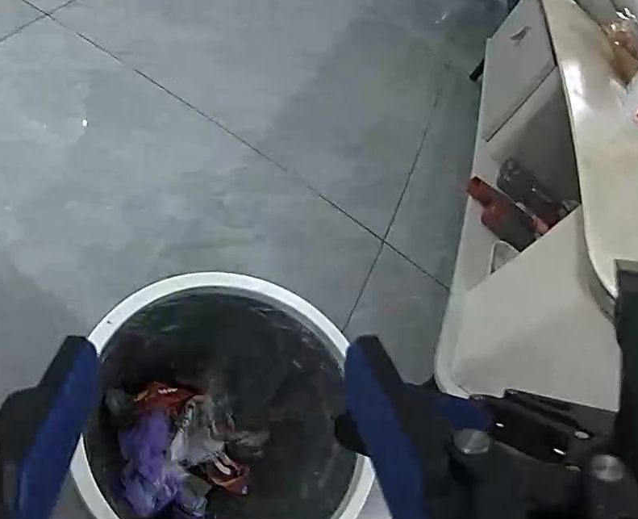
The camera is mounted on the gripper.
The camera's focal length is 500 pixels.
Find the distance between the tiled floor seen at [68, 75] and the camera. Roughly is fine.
About 77 cm

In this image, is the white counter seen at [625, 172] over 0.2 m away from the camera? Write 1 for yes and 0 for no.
1

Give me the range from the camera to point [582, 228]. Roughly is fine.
About 54 cm

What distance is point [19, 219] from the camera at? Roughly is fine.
About 61 cm

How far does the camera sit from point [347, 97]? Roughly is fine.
About 111 cm

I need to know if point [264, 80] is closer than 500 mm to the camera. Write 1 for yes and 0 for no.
0

